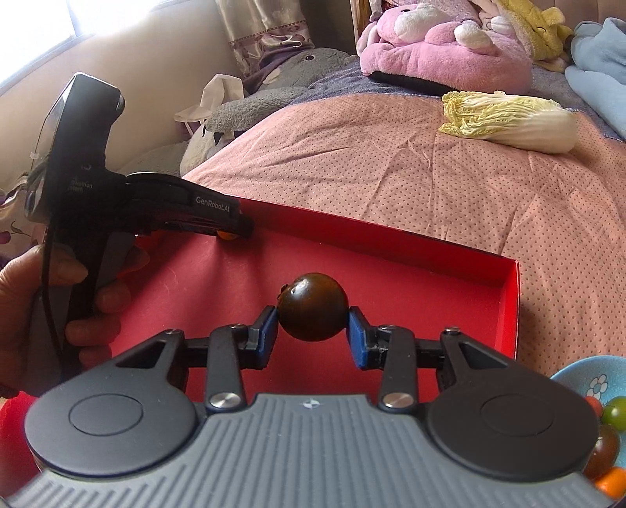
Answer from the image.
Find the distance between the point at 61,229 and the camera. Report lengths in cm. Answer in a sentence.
The point at 61,229 sits about 11.6 centimeters away.
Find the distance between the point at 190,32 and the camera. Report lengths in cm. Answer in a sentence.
The point at 190,32 sits about 102.7 centimeters away.
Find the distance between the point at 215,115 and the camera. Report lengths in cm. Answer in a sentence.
The point at 215,115 sits about 81.1 centimeters away.
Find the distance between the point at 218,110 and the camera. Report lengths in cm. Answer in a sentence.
The point at 218,110 sits about 81.8 centimeters away.
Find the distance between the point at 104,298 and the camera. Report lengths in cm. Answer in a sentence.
The point at 104,298 sits about 14.1 centimeters away.
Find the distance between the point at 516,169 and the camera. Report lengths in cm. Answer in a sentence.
The point at 516,169 sits about 27.8 centimeters away.
